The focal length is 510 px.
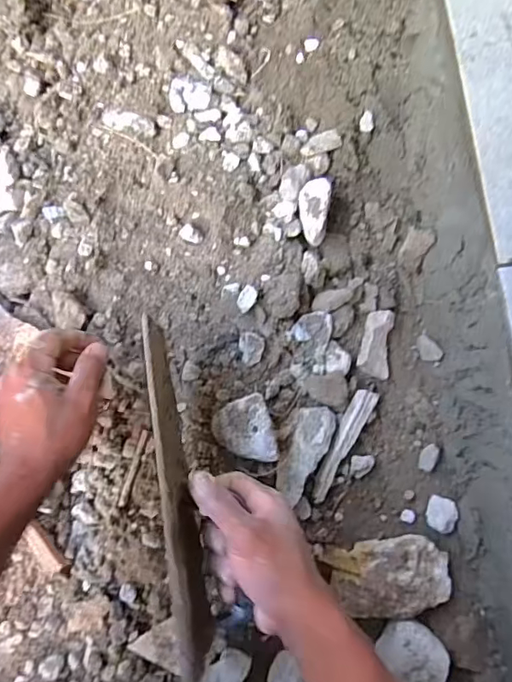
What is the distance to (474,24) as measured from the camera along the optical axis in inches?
24.46

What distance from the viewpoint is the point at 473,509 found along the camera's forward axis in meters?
0.54

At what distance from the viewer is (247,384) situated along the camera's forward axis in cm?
53.4

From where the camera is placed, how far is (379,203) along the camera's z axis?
62.8 cm

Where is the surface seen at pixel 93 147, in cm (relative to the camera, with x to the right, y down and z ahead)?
(-19.0, -22.6, 59.6)

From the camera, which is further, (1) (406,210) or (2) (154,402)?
(1) (406,210)

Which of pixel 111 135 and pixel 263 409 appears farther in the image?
pixel 111 135

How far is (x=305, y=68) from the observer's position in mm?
646

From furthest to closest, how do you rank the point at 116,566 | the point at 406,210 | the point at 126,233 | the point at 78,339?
1. the point at 406,210
2. the point at 126,233
3. the point at 116,566
4. the point at 78,339

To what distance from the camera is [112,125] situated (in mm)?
602

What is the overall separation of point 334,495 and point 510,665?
0.24 m

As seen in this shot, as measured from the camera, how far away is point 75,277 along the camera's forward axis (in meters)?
0.54

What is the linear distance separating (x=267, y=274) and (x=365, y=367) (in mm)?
151

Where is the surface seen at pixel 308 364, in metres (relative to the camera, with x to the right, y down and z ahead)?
(0.057, 0.026, 0.558)

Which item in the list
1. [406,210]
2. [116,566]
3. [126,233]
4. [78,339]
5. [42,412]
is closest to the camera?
[42,412]

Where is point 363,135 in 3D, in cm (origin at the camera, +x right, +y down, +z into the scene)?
(13.2, -25.3, 62.5)

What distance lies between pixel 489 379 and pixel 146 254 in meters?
0.40

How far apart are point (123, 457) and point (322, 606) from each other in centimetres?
24.5

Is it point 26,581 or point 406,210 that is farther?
point 406,210

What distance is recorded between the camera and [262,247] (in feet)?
1.90

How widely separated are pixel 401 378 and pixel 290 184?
0.850 feet

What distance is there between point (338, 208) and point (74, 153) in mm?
319

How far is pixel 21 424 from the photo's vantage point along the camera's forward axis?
39.4 cm
